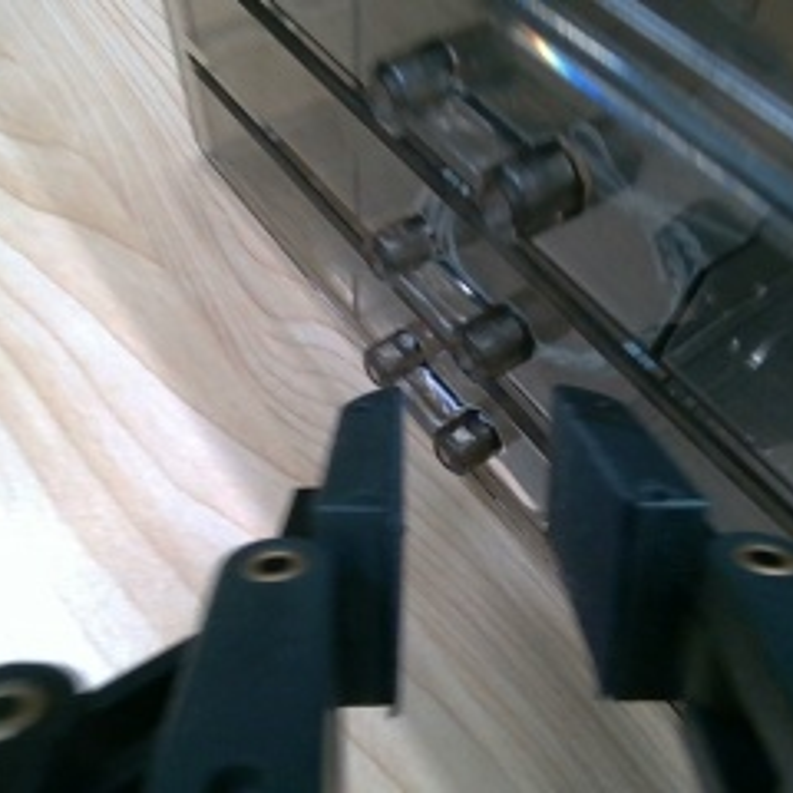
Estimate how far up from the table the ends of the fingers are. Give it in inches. 2.0
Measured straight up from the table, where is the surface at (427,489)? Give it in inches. 0.0
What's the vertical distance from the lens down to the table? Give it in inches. 5.9
